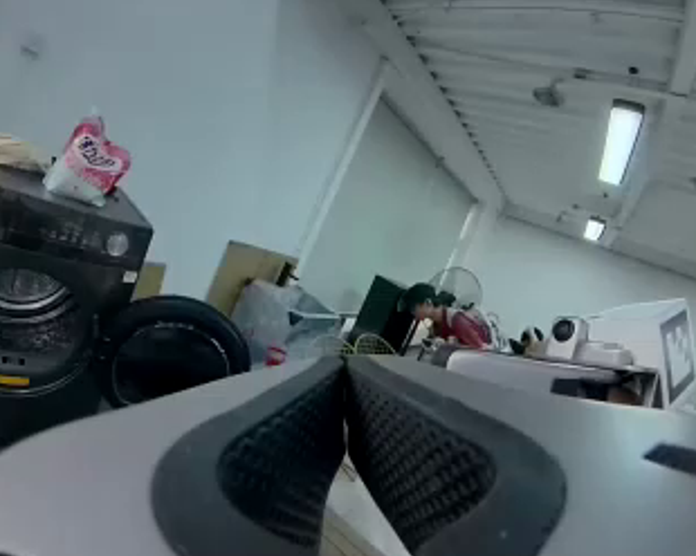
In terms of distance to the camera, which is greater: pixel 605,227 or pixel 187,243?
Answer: pixel 605,227
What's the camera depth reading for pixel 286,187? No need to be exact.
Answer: about 2.1 meters
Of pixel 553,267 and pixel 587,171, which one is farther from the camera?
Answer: pixel 553,267
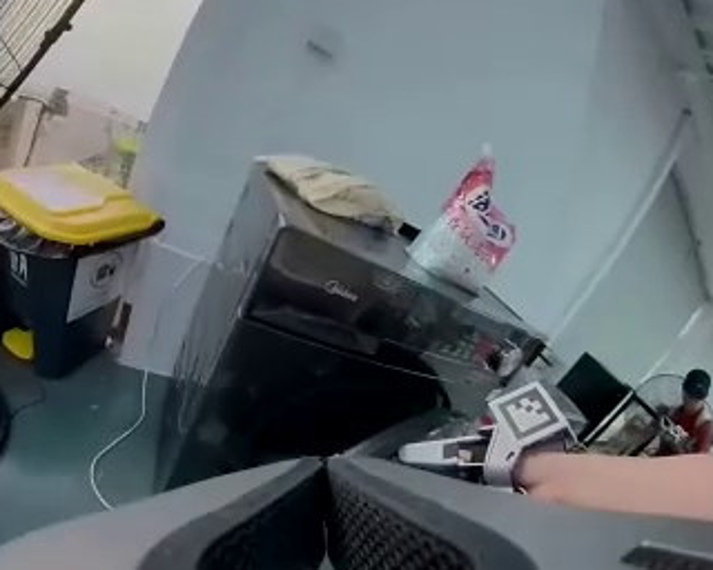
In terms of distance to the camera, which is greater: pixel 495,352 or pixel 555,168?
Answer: pixel 555,168
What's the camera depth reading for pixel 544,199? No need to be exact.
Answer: about 1.5 meters
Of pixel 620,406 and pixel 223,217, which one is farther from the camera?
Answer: pixel 620,406
